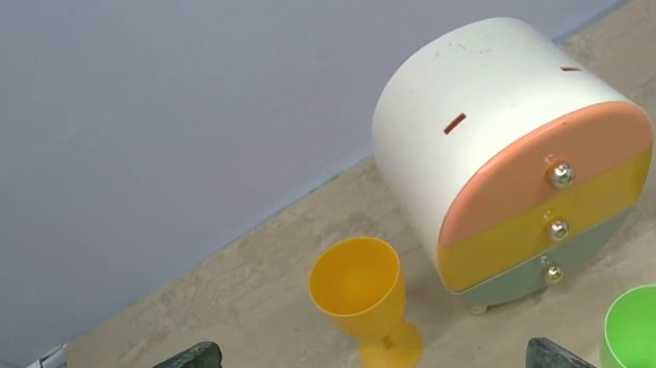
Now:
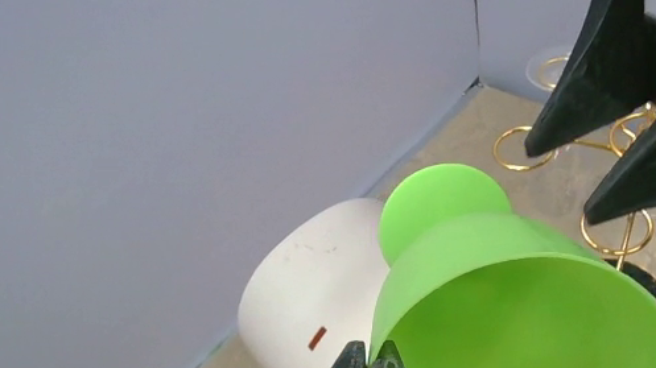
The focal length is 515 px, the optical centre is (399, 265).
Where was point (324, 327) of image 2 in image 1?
[463, 114]
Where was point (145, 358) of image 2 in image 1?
[271, 162]
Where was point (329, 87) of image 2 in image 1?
out of view
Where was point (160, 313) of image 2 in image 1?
[294, 121]
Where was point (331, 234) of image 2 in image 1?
[487, 39]
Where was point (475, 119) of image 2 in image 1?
[642, 13]
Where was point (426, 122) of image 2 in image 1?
[588, 8]
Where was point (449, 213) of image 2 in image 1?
out of view
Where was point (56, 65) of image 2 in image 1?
out of view
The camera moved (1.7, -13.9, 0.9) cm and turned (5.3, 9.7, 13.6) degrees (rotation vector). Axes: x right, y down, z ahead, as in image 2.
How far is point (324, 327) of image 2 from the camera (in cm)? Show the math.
Same point in image 1: (463, 114)
Lens distortion: small
Without the rotation = (463, 114) rotated by (-5.3, -9.7, -13.6) degrees = (345, 164)
Disparity in y = 164 − 327 = -163 px
Pixels from centre = 164 − 265 = -101 px
Depth = (focal length × move down − pixels from centre × move ahead) ÷ disparity = (515 × (-13.9) − (-101) × 0.9) ÷ (-163) = (-7158.5 − (-90.9)) ÷ (-163) = -7067.6 ÷ (-163) = 43.4 cm
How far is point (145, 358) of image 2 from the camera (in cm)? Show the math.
Same point in image 1: (271, 162)
Lens distortion: small
Without the rotation = (271, 162) rotated by (-5.3, -9.7, -13.6) degrees = (160, 251)
Disparity in y = 251 − 358 = -107 px
Pixels from centre = 251 − 265 = -14 px
Depth = (focal length × move down − pixels from centre × move ahead) ÷ disparity = (515 × (-13.9) − (-14) × 0.9) ÷ (-107) = (-7158.5 − (-12.6)) ÷ (-107) = -7145.9 ÷ (-107) = 66.8 cm
